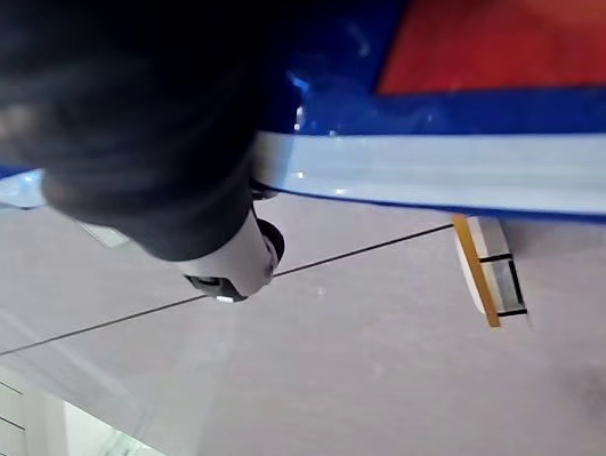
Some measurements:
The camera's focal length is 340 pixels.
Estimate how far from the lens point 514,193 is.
About 2.3 inches
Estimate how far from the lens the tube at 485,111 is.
About 2.2 inches
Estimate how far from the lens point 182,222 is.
About 2.9 inches
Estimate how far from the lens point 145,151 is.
About 2.3 inches
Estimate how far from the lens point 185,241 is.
About 3.2 inches
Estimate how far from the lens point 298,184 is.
About 3.2 inches
